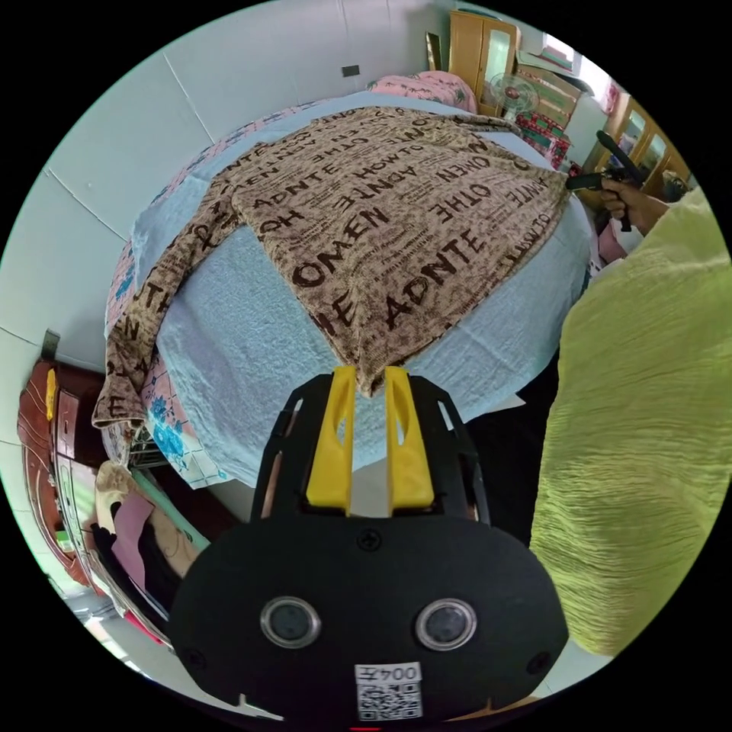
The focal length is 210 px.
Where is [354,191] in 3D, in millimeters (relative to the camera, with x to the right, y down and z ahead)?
(-24, -330, 311)

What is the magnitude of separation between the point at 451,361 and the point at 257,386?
0.814 ft

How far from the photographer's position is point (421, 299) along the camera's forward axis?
26.3cm

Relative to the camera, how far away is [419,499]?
0.061m

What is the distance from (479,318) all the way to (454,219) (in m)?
0.181

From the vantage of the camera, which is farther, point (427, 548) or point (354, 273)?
point (354, 273)

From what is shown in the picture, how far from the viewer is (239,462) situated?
0.780 feet

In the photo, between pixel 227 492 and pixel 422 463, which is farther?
pixel 227 492

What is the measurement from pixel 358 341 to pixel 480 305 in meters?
0.174

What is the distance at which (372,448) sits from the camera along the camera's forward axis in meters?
0.240

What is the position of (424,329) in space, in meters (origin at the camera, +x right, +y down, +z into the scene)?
(0.069, -0.052, 0.257)

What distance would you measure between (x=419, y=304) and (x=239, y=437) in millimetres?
284

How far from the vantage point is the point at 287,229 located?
0.289 meters

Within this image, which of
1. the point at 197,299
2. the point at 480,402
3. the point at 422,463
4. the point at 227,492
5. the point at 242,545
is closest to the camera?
the point at 242,545

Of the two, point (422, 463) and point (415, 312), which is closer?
point (422, 463)

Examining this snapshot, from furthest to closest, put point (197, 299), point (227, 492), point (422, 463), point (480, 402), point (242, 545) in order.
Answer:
1. point (227, 492)
2. point (197, 299)
3. point (480, 402)
4. point (422, 463)
5. point (242, 545)

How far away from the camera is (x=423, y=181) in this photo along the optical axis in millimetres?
311

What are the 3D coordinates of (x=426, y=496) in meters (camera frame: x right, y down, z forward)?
(0.019, 0.040, 0.062)

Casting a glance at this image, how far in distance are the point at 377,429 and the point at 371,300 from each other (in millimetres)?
157

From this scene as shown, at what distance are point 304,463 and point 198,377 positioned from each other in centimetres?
28.9

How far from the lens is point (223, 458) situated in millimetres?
234

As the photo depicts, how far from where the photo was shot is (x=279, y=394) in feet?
0.842

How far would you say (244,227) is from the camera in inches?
12.78
